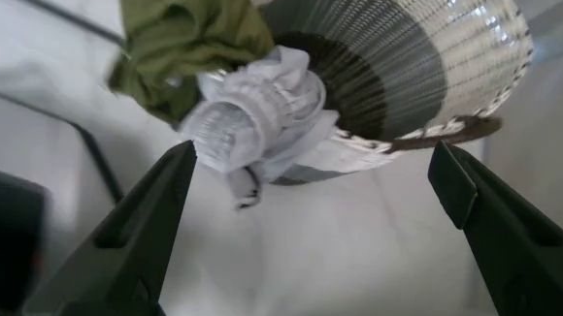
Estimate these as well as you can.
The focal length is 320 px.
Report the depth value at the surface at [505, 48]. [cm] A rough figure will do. 50 centimetres
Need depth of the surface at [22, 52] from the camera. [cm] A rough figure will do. 65 centimetres
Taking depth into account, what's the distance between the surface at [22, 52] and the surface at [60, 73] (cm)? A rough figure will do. 8 centimetres
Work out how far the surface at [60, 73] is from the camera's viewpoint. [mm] 662 millimetres
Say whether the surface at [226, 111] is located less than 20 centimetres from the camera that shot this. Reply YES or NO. NO
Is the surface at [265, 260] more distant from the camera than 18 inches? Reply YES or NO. YES
